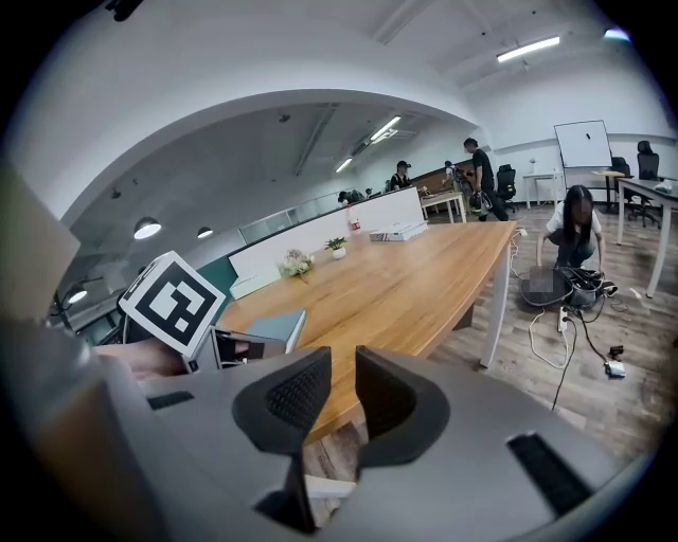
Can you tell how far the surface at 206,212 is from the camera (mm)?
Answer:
3912
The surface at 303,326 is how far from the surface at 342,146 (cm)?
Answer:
589.5
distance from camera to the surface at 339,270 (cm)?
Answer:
54.4
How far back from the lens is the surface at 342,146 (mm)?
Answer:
4510
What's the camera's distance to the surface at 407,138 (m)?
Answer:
4.012
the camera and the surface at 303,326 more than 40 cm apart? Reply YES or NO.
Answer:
NO
